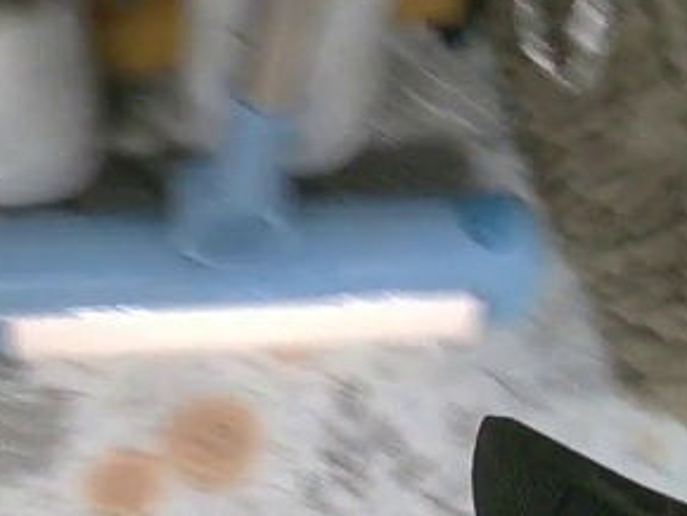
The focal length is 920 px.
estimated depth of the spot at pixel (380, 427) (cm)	39.1
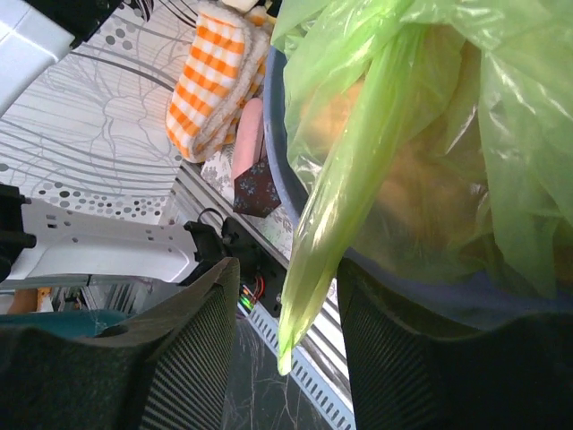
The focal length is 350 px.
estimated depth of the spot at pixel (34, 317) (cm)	71.3
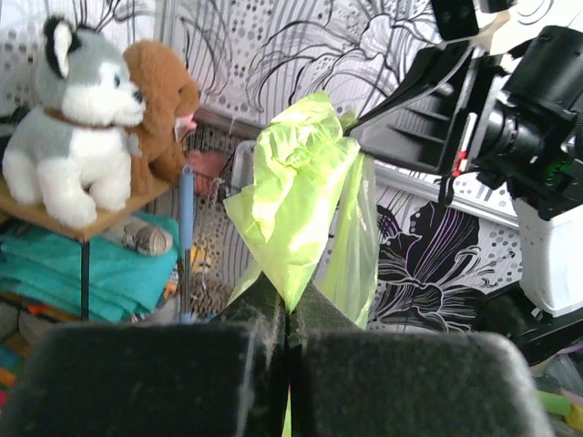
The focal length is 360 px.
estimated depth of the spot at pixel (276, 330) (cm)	7.4
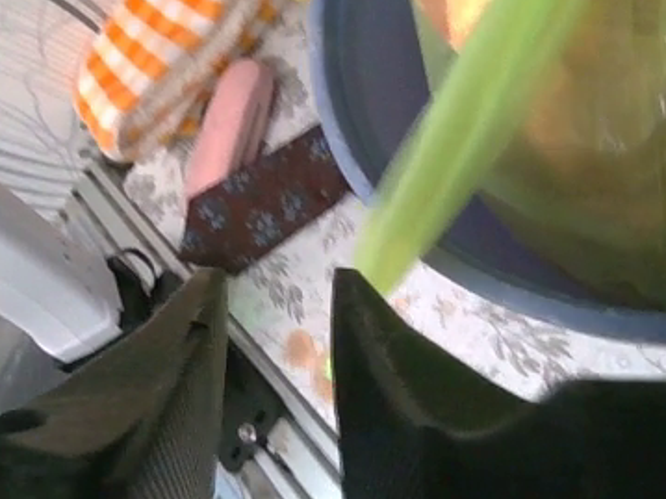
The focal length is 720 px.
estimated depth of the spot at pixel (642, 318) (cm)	17.2
